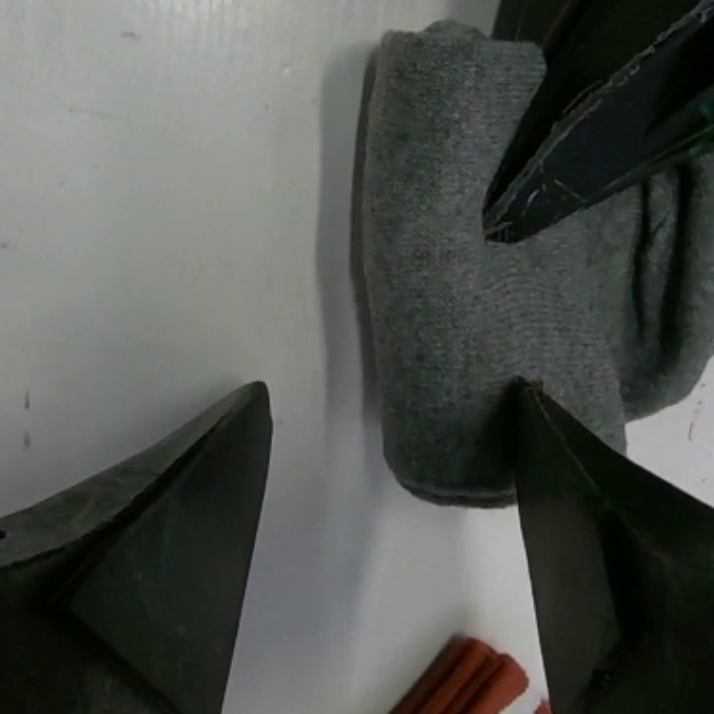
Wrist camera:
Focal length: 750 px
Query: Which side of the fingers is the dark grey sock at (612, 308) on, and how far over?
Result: I'd say 0.052m to the right.
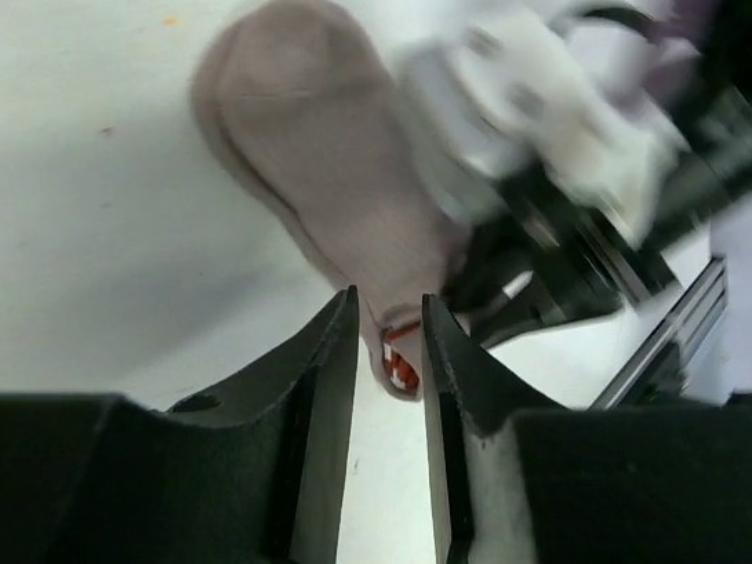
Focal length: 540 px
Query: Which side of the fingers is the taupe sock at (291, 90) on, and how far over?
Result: I'd say 0.043m to the left.
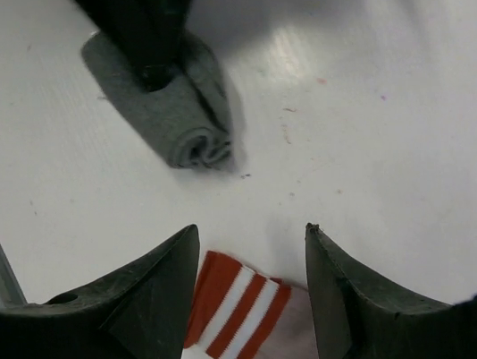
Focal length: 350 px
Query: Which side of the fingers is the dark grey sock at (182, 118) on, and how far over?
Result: I'd say 0.041m to the left.
